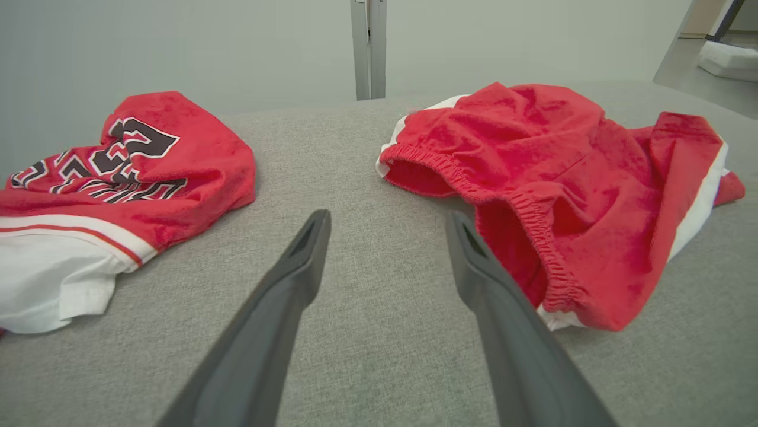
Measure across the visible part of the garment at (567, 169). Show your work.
Actual size ≈ 21.5 cm
Edge pixels: (479, 91), (668, 260)
Apparent size = sqrt((668 - 479)^2 + (260 - 91)^2) = 254 px
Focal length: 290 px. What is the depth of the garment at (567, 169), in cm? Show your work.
Distance = focal length * actual size / apparent size = 290 * 21.5 / 254 = 24.5 cm
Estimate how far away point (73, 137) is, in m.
0.62
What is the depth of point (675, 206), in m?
0.20
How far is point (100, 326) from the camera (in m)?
0.17
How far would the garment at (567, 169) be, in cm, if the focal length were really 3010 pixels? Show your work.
Distance = focal length * actual size / apparent size = 3010 * 21.5 / 254 = 254.8 cm
